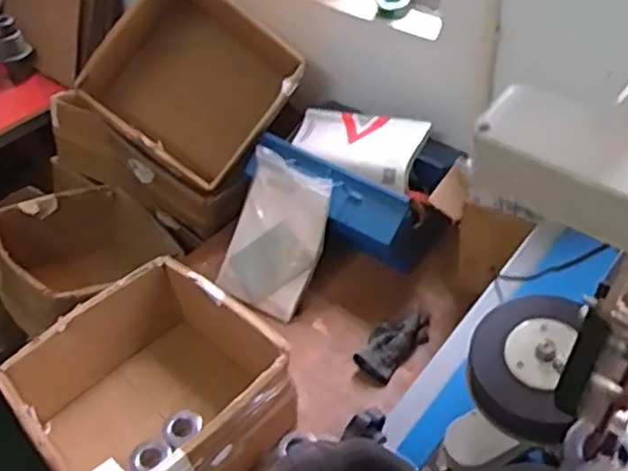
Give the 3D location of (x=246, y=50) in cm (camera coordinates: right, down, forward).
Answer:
(-13.9, -38.3, 137.8)

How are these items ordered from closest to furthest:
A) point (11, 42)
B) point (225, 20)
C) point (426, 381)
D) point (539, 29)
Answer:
point (426, 381)
point (539, 29)
point (225, 20)
point (11, 42)

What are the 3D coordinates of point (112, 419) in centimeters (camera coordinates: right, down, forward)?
(-32.8, 30.1, 109.1)

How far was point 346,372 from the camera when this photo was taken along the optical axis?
1116mm

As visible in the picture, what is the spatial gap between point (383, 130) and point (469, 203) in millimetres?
239

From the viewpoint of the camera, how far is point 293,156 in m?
1.237

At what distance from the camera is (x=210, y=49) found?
1.365 metres

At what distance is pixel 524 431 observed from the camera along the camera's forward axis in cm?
58.6

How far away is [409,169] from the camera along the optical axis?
1.171m

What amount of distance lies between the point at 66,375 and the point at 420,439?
56.8cm

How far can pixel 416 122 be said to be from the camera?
1.191m

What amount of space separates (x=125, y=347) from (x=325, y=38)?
73.9 cm

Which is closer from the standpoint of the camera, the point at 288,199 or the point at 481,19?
the point at 481,19

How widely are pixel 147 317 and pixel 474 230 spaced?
563mm

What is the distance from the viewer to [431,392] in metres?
0.842

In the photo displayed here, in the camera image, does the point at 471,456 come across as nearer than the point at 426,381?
Yes

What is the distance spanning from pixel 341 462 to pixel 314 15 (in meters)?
1.093

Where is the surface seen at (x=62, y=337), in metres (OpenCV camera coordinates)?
(-0.380, 0.155, 1.012)

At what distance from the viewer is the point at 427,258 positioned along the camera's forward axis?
1.267 metres

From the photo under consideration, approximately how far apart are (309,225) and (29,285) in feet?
1.770

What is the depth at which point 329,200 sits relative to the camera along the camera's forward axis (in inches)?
45.34

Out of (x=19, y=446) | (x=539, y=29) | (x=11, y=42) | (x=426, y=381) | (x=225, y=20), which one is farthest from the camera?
(x=19, y=446)
